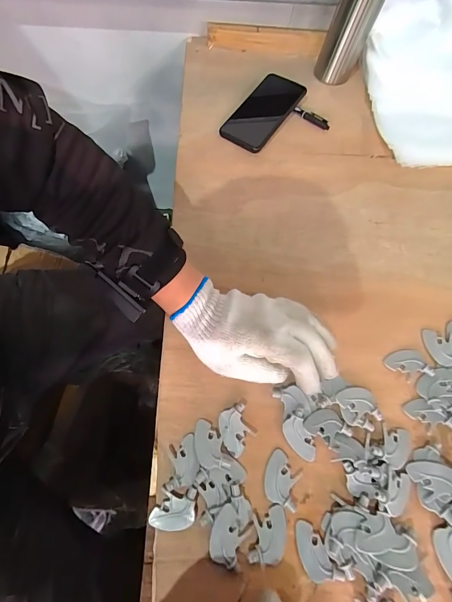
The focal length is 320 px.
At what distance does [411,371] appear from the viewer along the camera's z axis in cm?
39.4

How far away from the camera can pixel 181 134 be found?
1.583ft

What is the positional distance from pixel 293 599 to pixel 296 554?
31mm

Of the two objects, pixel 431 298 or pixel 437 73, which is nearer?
pixel 431 298

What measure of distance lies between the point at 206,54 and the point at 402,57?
1.144 ft

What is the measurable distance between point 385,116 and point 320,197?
20.6 cm

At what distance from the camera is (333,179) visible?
484 millimetres

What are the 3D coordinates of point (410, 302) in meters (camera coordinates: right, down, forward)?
(0.231, -0.002, 0.427)

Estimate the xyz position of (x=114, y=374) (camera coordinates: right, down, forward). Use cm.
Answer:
(-21.4, 13.4, 60.8)

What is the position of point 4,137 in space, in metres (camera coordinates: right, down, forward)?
(-0.156, -0.115, 0.198)

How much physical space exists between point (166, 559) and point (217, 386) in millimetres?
154

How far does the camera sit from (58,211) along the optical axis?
0.256 meters

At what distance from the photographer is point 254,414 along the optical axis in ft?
1.192

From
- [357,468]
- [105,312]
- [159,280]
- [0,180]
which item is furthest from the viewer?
[105,312]

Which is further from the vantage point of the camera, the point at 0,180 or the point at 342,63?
the point at 342,63

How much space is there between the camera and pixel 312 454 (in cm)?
35.6

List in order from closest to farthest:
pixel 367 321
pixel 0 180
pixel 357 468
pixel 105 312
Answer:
pixel 0 180, pixel 357 468, pixel 367 321, pixel 105 312

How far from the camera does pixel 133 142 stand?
32.29 inches

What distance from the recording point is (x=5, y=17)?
1.652 ft

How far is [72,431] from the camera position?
35.03 inches

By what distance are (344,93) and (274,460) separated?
1.987ft

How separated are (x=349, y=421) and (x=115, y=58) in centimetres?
77.0

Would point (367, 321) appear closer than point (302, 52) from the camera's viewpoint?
Yes
